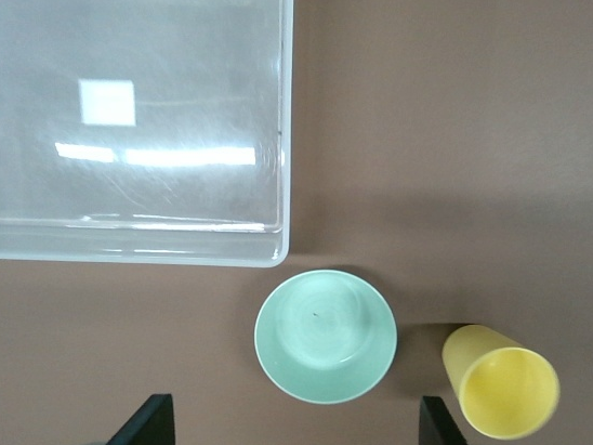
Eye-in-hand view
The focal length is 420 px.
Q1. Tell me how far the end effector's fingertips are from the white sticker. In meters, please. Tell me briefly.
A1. The distance from the fingertips to the white sticker is 0.328 m.

